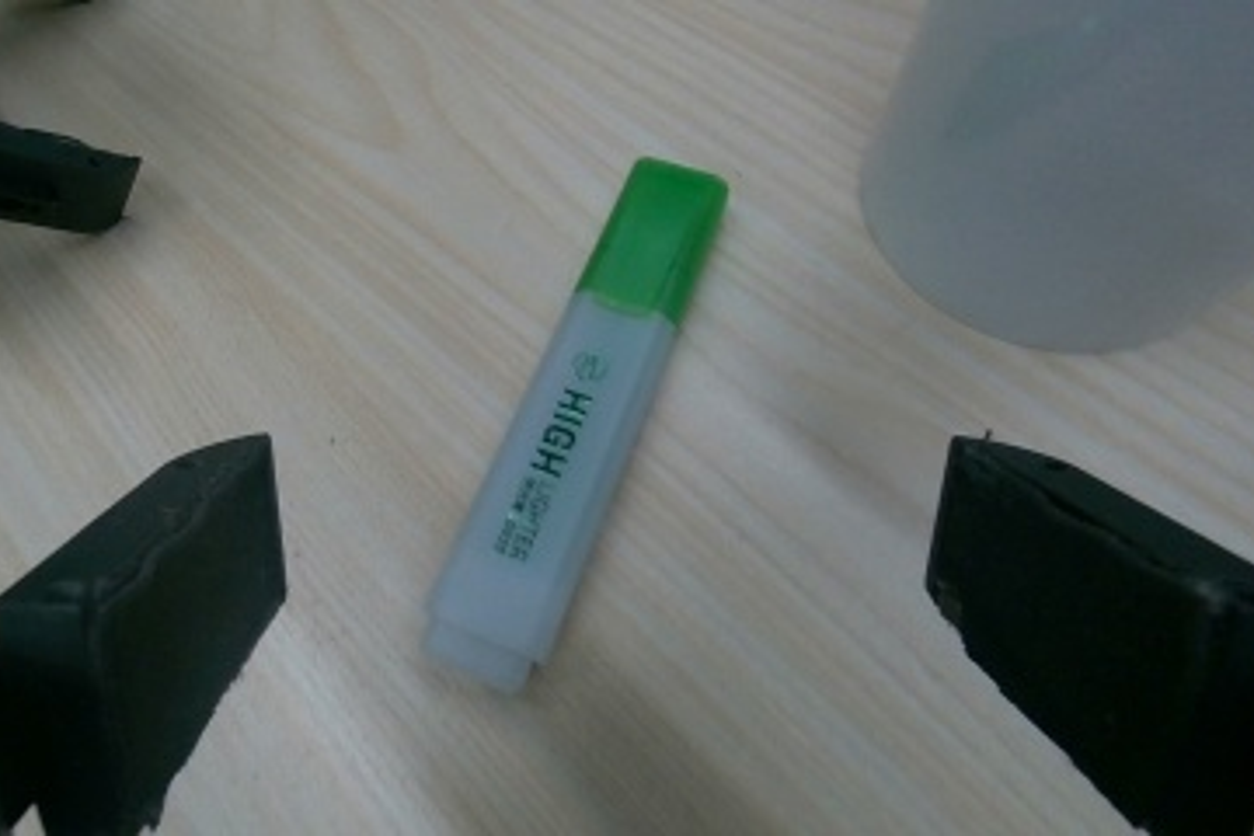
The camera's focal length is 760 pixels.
If the left half of the photo were blacked out, could you still see the white cup?
Yes

In the picture, is moving to the white cup from the centre a move towards or away from the right edge?
Towards

